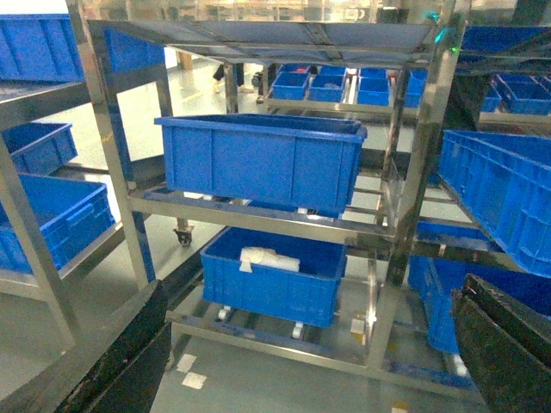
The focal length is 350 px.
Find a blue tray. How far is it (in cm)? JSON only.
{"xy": [303, 297], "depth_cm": 101.0}
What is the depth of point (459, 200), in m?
0.955
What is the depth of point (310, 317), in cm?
103.5
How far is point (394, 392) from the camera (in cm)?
114.0
